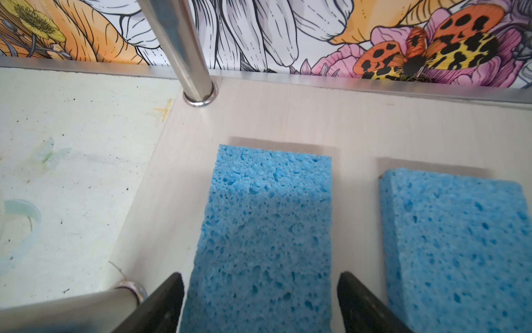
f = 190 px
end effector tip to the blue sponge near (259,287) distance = 0.4 cm
